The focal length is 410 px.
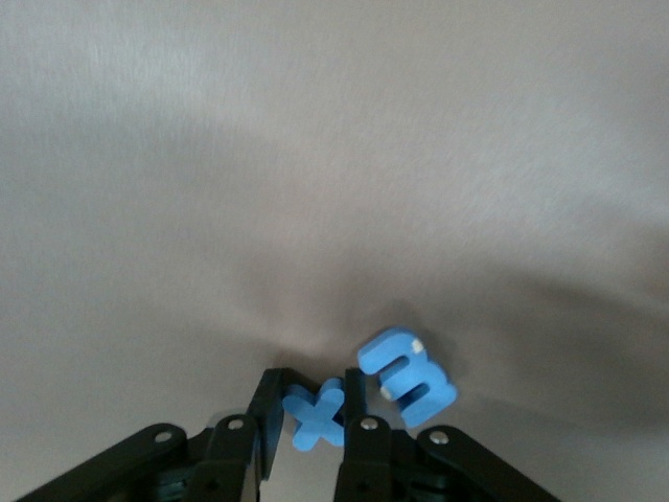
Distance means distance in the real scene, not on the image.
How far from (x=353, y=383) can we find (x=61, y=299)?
0.115 meters

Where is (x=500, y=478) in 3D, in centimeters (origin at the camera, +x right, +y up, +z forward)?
(3.8, -5.2, 9.3)

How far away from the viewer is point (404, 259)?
153 mm

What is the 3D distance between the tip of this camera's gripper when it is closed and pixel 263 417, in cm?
4.2

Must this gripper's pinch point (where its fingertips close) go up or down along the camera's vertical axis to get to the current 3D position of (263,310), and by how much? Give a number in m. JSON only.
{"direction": "up", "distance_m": 0.041}

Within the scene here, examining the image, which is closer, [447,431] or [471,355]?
[447,431]

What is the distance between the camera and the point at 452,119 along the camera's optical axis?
14.4 cm

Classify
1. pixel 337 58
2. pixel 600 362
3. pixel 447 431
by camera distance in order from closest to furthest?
pixel 447 431
pixel 337 58
pixel 600 362

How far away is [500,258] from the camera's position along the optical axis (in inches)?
6.03

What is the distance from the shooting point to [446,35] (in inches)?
5.47

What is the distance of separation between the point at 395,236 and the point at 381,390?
0.194 ft

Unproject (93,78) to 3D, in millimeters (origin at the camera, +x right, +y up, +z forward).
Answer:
(-85, 61, 140)

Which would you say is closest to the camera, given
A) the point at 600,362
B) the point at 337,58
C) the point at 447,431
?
the point at 447,431

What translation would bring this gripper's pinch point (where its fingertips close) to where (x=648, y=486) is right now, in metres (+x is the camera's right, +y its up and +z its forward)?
(0.142, -0.036, 0.007)

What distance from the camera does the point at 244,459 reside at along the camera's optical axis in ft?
0.315

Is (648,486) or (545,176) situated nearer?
(545,176)

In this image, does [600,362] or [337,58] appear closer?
[337,58]

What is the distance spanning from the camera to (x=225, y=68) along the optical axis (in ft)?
0.459

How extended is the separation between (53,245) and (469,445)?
0.514ft

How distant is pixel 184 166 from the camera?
145mm

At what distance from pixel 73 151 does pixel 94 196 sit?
0.67 inches

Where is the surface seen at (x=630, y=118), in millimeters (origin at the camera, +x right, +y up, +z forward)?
(106, 49, 145)

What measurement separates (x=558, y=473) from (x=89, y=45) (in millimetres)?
244

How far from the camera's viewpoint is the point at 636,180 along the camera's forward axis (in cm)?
14.9

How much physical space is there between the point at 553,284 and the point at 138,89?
168mm

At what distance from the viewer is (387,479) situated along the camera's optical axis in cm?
8.8

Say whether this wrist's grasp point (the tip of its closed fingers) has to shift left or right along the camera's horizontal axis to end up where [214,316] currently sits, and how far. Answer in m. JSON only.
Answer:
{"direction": "left", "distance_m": 0.037}
